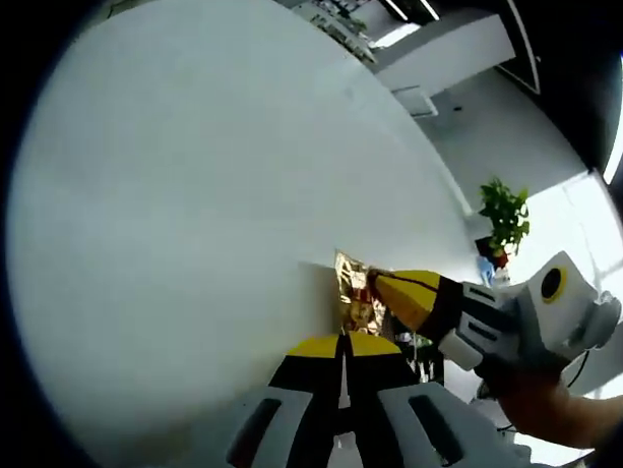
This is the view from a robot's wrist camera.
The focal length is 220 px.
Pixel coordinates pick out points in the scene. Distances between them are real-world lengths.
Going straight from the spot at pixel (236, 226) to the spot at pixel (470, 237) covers 1.003 m.
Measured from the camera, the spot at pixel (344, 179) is 0.202 m away.
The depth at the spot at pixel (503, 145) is 1.665 m.
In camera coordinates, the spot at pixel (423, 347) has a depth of 0.181 m.
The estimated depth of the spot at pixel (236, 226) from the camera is 0.113 m.
